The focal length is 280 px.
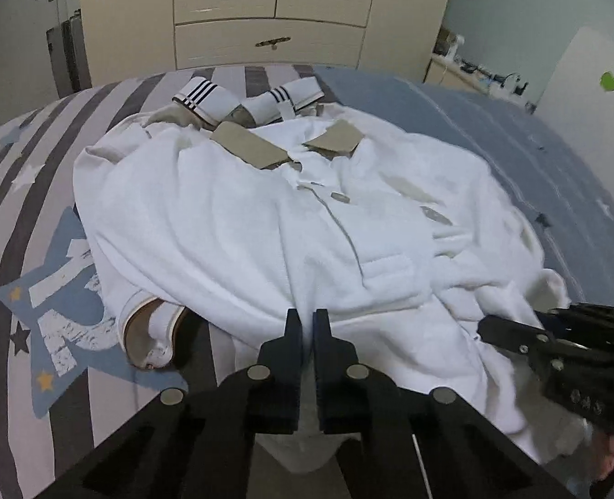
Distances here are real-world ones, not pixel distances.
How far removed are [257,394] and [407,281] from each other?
10.2 centimetres

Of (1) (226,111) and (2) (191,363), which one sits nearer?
(2) (191,363)

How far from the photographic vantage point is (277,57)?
36.44 inches

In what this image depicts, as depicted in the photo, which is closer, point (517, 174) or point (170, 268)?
point (170, 268)

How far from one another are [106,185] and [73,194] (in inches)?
3.50

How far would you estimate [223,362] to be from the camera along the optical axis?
6.27 inches

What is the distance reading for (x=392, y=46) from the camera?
0.96 meters

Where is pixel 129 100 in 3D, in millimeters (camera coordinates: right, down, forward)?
(-283, -234, 335)

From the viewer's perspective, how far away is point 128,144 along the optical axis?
0.761 feet

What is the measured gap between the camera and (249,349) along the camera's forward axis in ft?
0.53

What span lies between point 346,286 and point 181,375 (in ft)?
0.38

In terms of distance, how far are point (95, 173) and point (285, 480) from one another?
0.968 feet

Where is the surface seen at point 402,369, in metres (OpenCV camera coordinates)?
(0.048, 0.060, 0.126)

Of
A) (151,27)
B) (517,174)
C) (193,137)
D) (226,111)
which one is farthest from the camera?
(151,27)

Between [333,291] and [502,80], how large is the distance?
1196 mm

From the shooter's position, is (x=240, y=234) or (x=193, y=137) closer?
(x=240, y=234)

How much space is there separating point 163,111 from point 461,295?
0.34 m

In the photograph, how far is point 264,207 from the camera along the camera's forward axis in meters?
0.17

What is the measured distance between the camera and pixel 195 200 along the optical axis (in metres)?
0.18

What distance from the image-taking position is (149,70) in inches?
31.41

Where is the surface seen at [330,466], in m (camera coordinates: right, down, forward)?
(0.014, 0.127, 0.127)

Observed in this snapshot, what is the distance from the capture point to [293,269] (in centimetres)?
13.9

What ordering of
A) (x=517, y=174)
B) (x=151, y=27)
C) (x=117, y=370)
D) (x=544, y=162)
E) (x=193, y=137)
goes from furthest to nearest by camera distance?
(x=151, y=27) > (x=544, y=162) > (x=517, y=174) > (x=193, y=137) > (x=117, y=370)
